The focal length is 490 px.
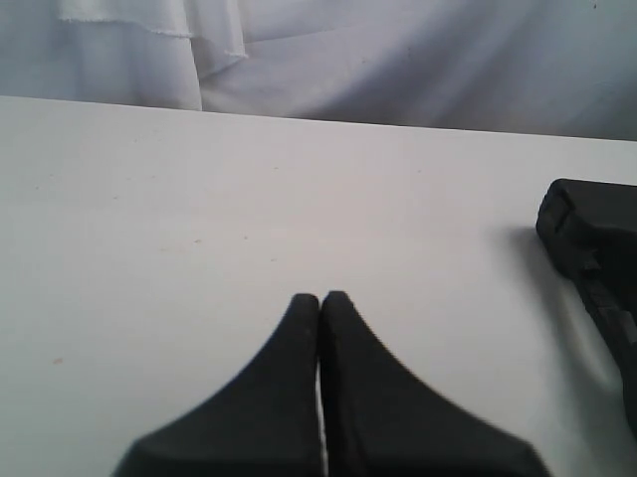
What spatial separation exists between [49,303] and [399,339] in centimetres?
26.0

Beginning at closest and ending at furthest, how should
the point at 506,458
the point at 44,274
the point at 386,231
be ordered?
the point at 506,458 → the point at 44,274 → the point at 386,231

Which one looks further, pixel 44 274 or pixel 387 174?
pixel 387 174

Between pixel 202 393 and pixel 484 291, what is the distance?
0.23m

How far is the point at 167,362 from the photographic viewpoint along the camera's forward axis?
32.7 centimetres

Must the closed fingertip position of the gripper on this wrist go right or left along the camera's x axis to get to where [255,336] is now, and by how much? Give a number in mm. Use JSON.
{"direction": "left", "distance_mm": 45}

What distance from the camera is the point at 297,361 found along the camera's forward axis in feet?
0.27

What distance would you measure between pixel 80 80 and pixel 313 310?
2.941 ft

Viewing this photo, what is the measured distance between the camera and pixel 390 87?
0.85 metres

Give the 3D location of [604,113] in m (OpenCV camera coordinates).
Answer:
(0.492, -0.176, 0.847)

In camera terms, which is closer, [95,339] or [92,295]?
[95,339]

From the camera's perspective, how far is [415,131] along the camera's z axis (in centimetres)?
66.4

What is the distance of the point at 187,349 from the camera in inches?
13.26

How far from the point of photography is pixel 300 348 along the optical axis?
8.8cm

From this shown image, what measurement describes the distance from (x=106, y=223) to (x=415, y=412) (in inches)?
17.50

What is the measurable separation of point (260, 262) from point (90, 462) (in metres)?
0.19

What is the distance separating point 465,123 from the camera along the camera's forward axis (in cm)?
88.7

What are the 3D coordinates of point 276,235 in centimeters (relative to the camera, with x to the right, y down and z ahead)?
(-3.8, 1.7, 45.2)

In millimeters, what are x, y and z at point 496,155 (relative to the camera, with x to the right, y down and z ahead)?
(222, -76, 610)

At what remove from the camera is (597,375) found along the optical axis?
334mm

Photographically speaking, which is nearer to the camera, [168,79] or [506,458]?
[506,458]

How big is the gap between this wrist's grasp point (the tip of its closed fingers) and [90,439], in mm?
228

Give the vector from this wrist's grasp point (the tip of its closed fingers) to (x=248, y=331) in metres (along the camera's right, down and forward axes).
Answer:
(-0.051, 0.051, 0.233)

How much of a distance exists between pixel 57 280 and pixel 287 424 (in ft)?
1.26

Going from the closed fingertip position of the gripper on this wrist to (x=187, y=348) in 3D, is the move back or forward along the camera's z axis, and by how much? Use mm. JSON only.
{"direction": "forward", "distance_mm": 218}

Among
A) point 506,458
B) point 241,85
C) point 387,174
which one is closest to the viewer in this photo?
point 506,458

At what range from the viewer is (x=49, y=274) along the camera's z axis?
0.40m
